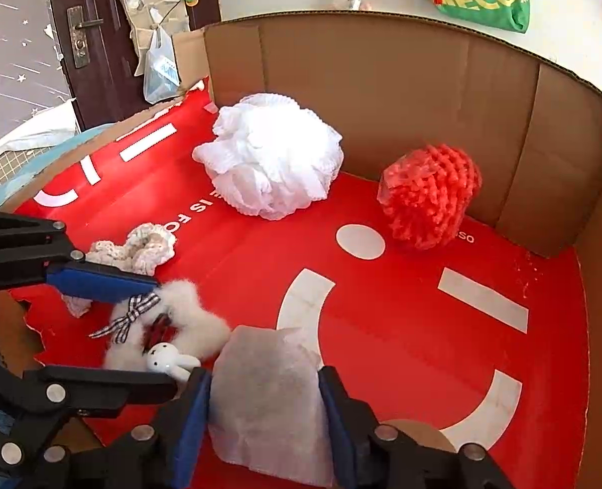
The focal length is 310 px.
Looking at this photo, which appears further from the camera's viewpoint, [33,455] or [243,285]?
[243,285]

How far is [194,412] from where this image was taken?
0.261 feet

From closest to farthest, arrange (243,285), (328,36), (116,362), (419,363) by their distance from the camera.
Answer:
(116,362)
(419,363)
(243,285)
(328,36)

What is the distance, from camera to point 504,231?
197 mm

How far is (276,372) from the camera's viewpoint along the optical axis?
0.305ft

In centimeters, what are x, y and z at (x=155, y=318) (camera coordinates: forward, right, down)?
(12.8, -6.7, 3.3)

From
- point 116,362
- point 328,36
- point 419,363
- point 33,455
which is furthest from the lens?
point 328,36

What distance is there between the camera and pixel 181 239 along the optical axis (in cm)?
19.3

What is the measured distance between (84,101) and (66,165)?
0.988m

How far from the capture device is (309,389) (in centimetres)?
8.8

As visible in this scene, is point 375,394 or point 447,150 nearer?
point 375,394

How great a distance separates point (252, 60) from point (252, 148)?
12.0 centimetres

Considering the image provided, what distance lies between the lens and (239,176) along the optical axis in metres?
0.186

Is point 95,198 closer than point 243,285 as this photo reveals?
No

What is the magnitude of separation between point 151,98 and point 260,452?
1279 millimetres

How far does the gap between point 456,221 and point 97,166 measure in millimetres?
261

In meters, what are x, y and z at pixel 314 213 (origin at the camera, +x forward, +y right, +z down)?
(0.211, 0.009, -0.021)

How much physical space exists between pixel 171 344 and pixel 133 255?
0.078 meters

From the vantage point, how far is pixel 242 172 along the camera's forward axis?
184mm

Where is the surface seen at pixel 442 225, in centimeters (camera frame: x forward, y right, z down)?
(15.7, 7.8, -1.3)

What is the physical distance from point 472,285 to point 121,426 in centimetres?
20.2

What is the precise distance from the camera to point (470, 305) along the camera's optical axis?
0.157 m

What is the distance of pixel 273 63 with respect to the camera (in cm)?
22.9
